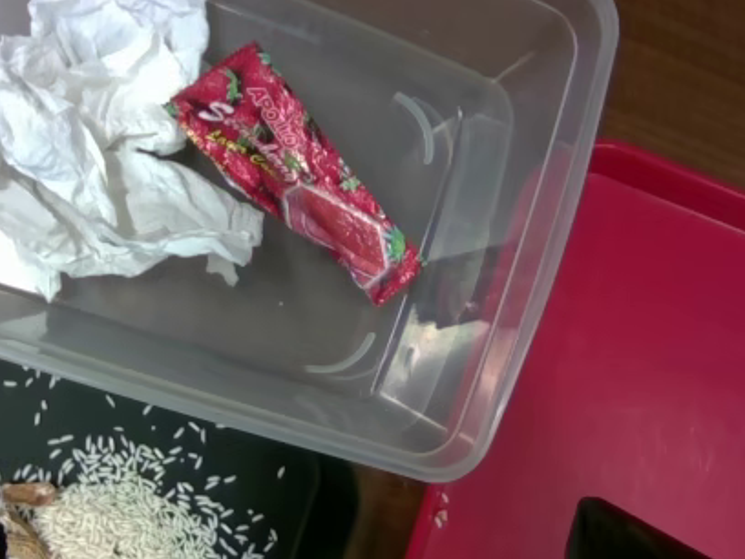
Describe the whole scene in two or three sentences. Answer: A clear container holds crumpled white paper and a shiny red packet. Below it, pale grains are piled and scattered on a dark surface, and a bright red tray lies to the right. Brown wood shows at the top right.
Find the left/right offset of the napkin at 94,143 relative to the tips of the gripper. Round it. Write numbers in words. Answer: left: eight centimetres
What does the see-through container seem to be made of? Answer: Clear plastic
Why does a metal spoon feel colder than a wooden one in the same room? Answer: Metal conducts heat away from your hand faster than wood does.
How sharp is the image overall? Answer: It is slightly soft and grainy, though the main objects are still easy to make out.
